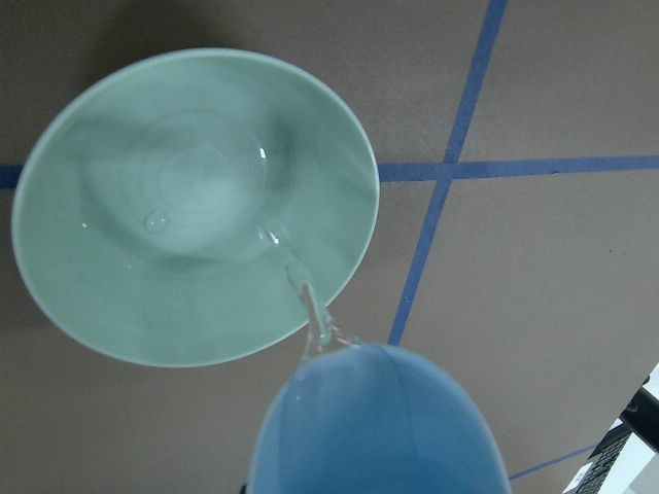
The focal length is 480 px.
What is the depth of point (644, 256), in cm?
38.8
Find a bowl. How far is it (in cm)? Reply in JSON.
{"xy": [207, 167], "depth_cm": 18.8}
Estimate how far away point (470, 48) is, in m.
0.214
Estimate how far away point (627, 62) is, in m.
0.260
